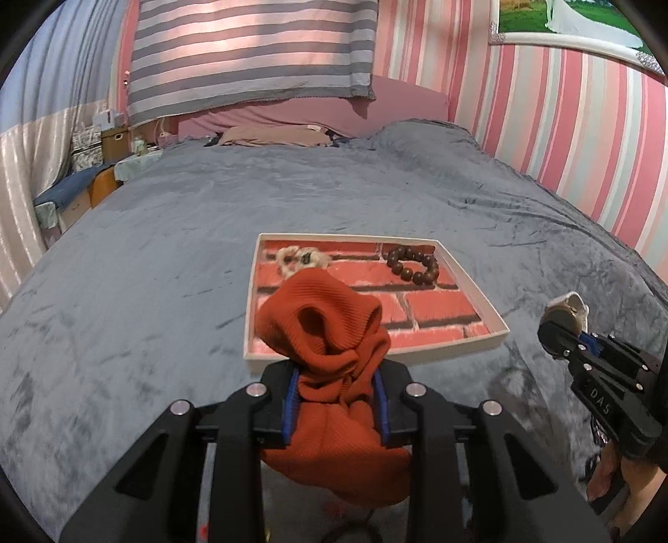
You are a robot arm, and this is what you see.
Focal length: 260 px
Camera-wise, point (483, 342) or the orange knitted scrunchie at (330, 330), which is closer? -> the orange knitted scrunchie at (330, 330)
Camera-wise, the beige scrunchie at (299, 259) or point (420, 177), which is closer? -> the beige scrunchie at (299, 259)
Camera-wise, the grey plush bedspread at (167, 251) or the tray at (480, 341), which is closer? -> the tray
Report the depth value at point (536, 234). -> 52.4cm
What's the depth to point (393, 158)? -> 124.6cm
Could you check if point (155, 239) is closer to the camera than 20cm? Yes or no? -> no
